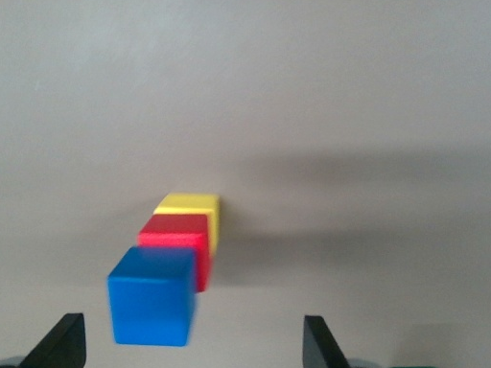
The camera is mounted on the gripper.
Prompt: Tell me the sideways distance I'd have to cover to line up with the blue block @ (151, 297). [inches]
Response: left: 1.2 in

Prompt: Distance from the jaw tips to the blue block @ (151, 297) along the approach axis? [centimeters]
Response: 5.2 cm

